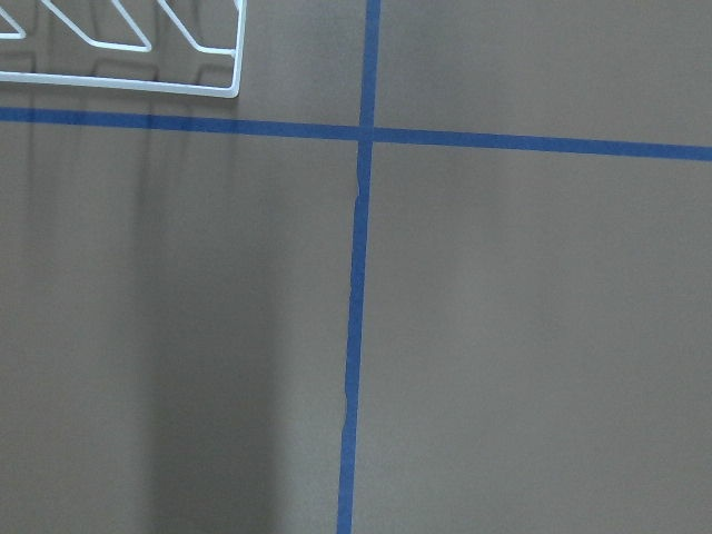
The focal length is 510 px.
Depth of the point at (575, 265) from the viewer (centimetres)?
~35.8 centimetres
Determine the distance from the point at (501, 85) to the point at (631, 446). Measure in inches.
~10.5 inches
